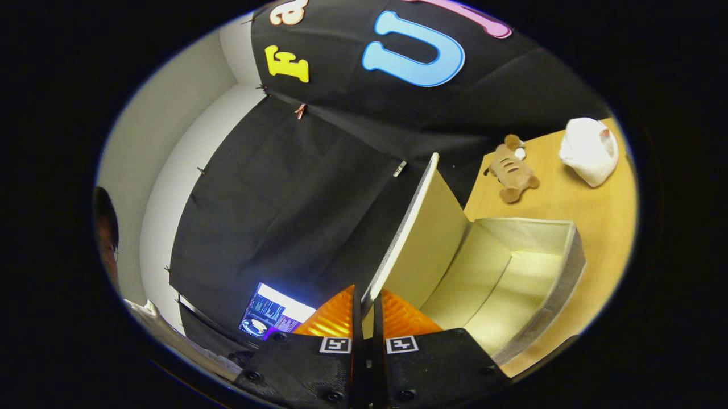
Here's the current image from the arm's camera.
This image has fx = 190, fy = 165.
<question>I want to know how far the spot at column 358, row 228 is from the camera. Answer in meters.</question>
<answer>0.959 meters</answer>
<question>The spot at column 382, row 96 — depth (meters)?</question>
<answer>0.660 meters</answer>
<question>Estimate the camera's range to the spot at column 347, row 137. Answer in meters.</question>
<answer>1.020 meters</answer>
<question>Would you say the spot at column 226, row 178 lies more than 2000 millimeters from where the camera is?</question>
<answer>nope</answer>
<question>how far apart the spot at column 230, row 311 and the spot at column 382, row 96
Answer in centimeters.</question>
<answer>171.9 centimeters</answer>
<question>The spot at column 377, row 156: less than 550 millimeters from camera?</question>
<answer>nope</answer>
